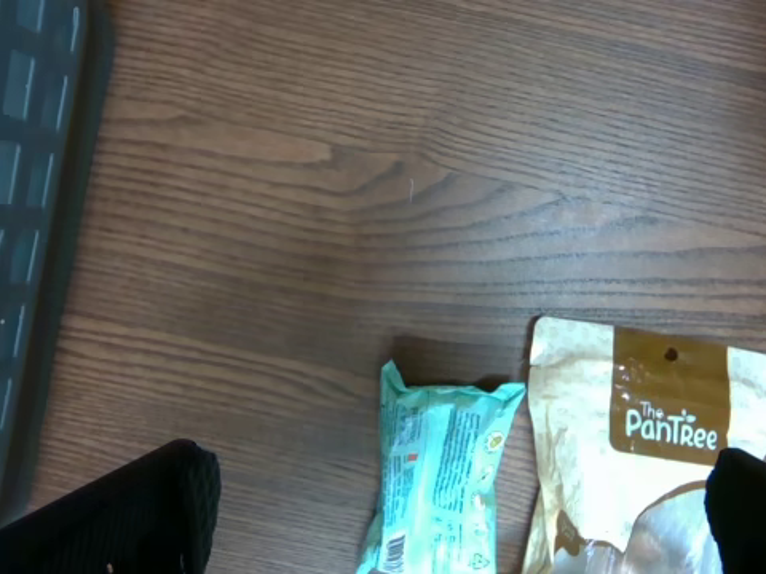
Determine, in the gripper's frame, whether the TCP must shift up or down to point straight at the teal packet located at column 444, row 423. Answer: Down.
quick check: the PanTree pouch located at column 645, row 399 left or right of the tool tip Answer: Right.
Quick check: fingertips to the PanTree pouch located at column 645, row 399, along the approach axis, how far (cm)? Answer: 15.0 centimetres.
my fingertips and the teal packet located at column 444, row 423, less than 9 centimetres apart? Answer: Nope.
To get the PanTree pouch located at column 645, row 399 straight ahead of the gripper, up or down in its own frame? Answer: Down.
